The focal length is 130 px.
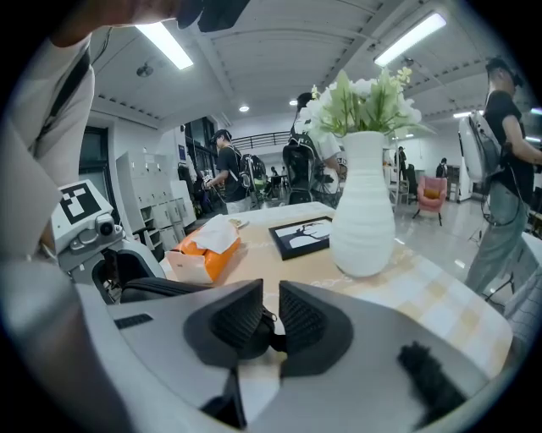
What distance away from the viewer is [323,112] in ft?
0.46

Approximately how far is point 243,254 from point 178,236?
2506 mm

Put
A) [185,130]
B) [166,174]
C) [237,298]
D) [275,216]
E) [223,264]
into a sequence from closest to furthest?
1. [237,298]
2. [223,264]
3. [275,216]
4. [166,174]
5. [185,130]

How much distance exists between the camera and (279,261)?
245 millimetres

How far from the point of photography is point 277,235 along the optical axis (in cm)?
33.7

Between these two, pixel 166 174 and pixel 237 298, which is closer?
pixel 237 298

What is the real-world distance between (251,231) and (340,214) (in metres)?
0.30

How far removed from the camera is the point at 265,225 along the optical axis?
0.45m

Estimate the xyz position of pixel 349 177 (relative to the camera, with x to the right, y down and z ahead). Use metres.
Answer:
(0.108, -0.058, 0.161)

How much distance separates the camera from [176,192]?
91.51 inches

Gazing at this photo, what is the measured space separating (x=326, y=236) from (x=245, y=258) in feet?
0.65

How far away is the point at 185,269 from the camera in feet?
0.63

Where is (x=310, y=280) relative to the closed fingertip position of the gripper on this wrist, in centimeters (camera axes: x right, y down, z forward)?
(6.6, 4.6, 7.9)

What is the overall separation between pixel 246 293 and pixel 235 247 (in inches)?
8.92

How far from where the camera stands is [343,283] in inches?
6.49

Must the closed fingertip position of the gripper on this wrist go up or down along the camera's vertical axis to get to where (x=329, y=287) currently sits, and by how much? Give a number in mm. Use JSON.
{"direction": "down", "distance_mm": 49}

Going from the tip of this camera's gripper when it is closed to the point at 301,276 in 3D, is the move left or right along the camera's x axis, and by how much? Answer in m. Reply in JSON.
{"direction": "right", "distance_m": 0.055}

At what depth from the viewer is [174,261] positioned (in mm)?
193

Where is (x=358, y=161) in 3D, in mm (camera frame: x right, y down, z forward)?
(110, -72, 138)

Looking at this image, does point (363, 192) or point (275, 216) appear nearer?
point (363, 192)

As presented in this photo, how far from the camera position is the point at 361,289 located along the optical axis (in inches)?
5.73

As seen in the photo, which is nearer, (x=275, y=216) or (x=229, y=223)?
(x=229, y=223)

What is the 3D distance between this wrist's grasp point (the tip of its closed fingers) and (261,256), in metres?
0.17

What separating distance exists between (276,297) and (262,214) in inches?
18.04

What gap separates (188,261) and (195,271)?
21mm

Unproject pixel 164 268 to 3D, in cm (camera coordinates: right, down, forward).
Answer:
(-26.8, 12.6, 24.7)

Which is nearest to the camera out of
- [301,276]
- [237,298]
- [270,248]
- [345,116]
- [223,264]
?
[237,298]
